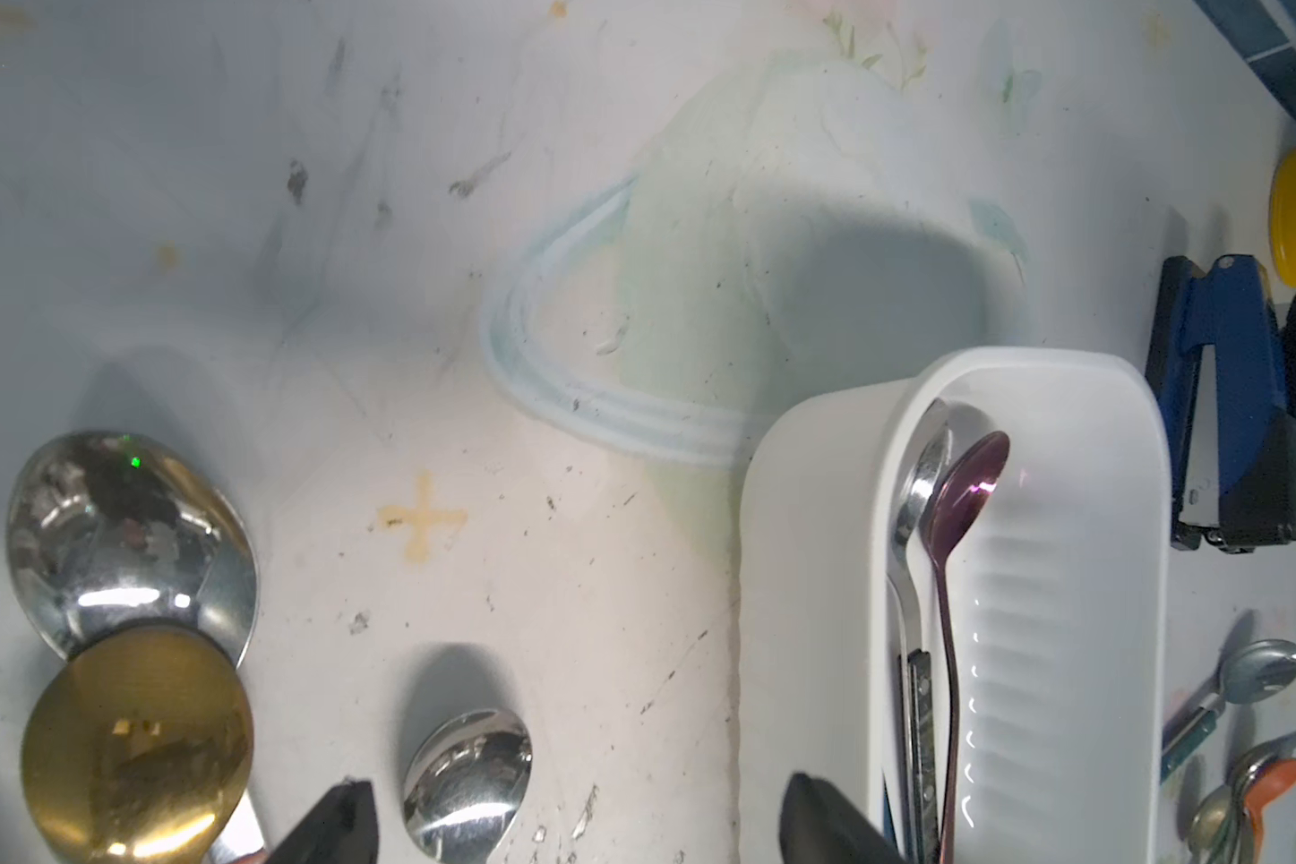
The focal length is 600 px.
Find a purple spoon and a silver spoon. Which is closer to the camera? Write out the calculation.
Purple spoon: pixel (965, 491), depth: about 24.4 cm
Silver spoon: pixel (468, 772), depth: about 15.0 cm
Comparison: 15.0 < 24.4
Answer: silver spoon
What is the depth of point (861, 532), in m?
0.152
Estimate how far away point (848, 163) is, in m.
0.229
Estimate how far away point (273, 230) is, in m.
0.145
